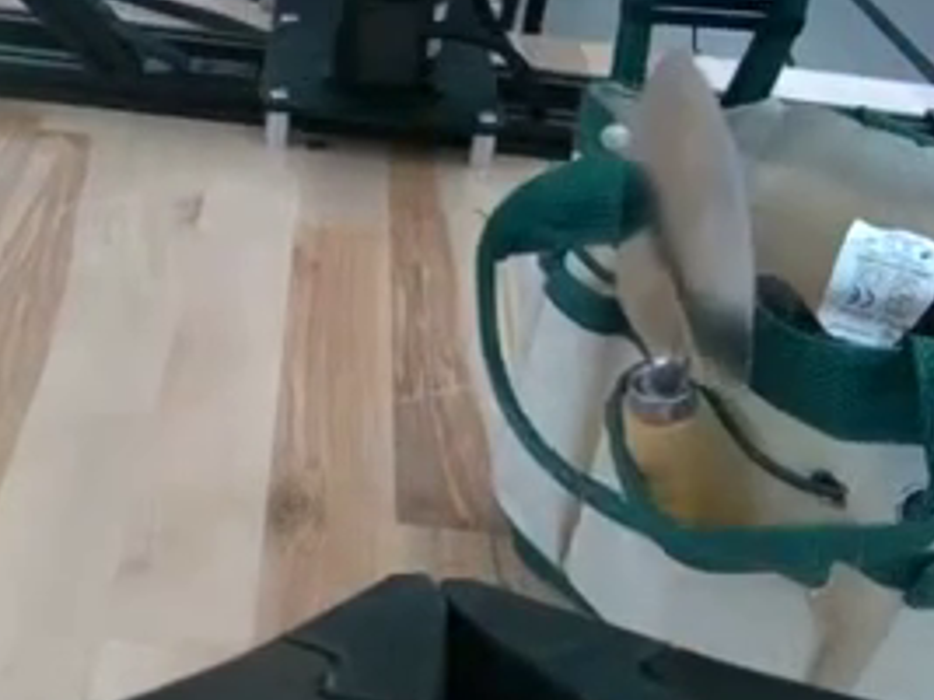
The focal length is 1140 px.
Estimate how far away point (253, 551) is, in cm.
36.2
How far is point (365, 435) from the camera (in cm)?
41.3
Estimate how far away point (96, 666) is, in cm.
32.2
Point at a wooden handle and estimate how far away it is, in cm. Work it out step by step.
Position in the image: (690, 460)
Opposite edges: (687, 422), (692, 527)
Span in the image = √((692 - 687)² + (527 - 422)²) = 105 px
Real span ≈ 2.4 cm
Distance = focal length × real span / span in the image = 1140 × 2.4 / 105 = 26.1 cm
